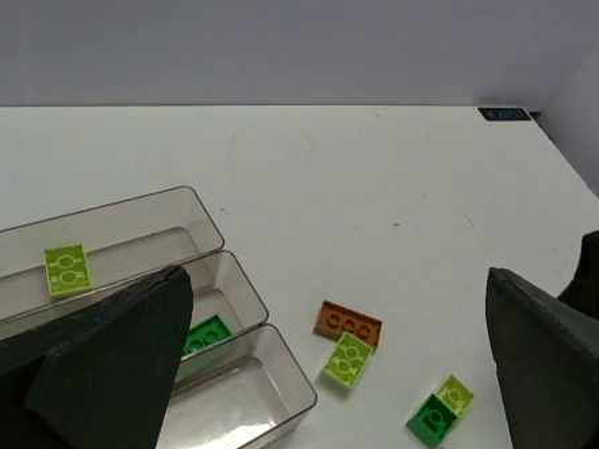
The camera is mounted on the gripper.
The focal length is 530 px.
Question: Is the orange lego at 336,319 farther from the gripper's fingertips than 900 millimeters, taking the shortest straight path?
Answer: No

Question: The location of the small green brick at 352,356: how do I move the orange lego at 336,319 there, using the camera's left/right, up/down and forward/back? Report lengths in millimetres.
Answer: 16 to the right, 30 down and 25 back

